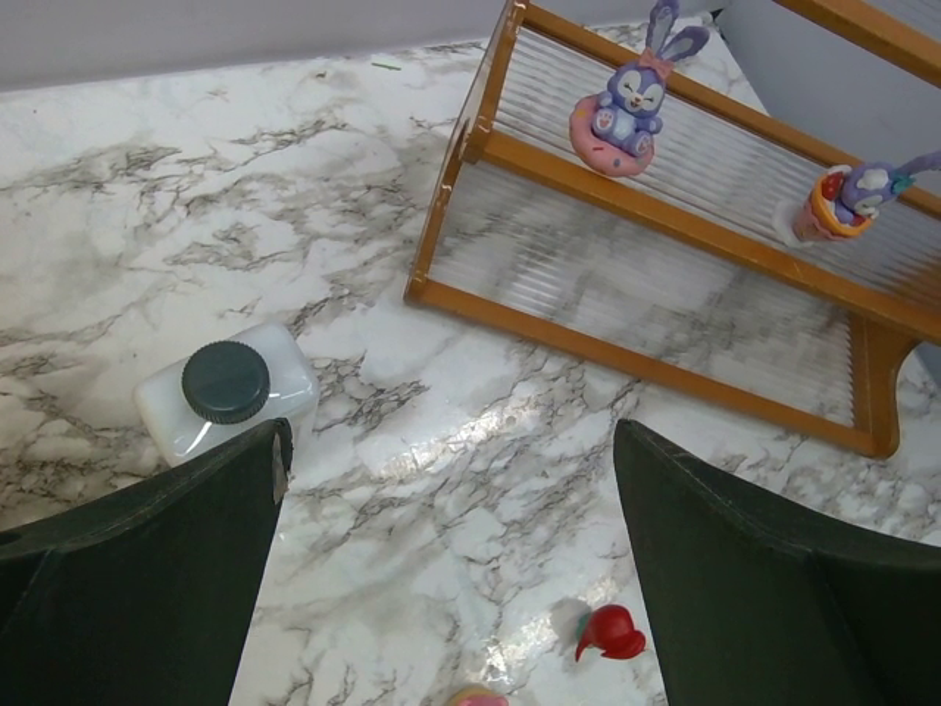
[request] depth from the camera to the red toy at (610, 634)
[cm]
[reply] Looks like 40.0 centimetres.
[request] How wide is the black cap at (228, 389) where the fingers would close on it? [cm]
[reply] 3.5 centimetres or so.
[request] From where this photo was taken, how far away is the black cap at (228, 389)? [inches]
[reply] About 9.7 inches from the camera.
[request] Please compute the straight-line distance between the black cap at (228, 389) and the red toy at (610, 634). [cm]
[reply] About 31.0 centimetres apart.
